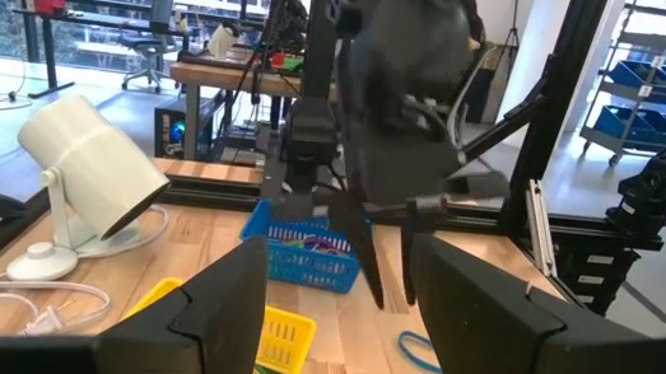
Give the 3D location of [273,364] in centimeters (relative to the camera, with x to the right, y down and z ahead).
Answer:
(-5.5, 16.1, 37.2)

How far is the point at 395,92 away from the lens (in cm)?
25.4

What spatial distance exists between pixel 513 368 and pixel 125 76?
424.1 centimetres

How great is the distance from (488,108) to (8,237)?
4430mm

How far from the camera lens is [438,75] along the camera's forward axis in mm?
251

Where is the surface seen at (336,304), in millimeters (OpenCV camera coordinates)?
(4, 137, 484)

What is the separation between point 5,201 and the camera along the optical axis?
1.612 feet

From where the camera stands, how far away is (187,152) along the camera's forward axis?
2.029 m

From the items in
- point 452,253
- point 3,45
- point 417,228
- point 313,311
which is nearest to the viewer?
point 452,253

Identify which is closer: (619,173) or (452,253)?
(452,253)

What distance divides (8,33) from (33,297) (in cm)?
426.8

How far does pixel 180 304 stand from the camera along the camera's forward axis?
0.066m

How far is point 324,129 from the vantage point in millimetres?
601

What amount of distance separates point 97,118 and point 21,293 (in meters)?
0.206

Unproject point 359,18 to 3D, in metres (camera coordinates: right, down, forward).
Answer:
(0.020, -0.126, 0.308)

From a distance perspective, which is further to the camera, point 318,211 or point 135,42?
point 135,42

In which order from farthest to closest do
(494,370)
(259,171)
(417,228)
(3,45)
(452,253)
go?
(3,45) > (259,171) > (417,228) > (452,253) > (494,370)

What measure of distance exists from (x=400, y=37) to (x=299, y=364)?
259mm

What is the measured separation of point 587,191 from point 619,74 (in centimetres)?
126.3

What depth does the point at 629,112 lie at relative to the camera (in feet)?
12.500

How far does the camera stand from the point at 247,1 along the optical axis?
345.7cm

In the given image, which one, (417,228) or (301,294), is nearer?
(417,228)

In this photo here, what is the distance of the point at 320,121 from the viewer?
0.599 m
